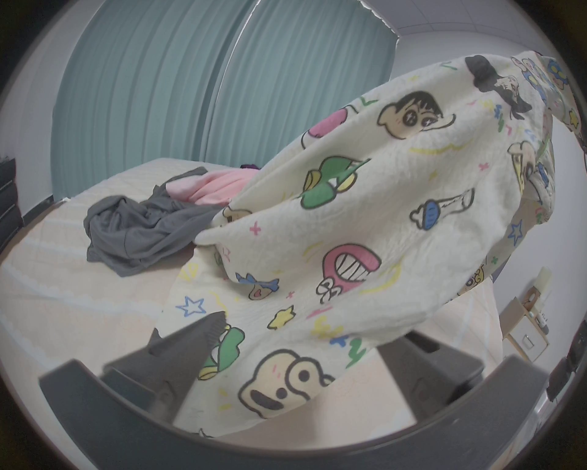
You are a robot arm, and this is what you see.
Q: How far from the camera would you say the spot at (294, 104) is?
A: 115.8 cm.
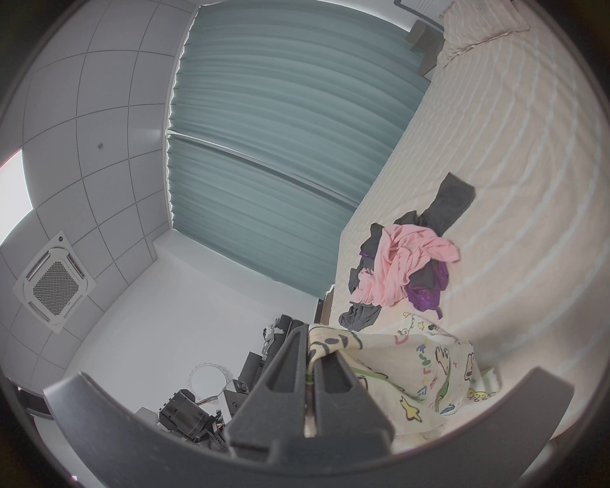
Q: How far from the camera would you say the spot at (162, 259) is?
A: 228.1 cm.
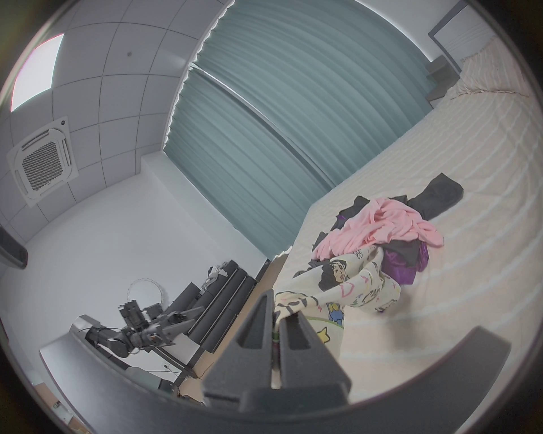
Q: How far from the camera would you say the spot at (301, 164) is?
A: 152.5 cm.
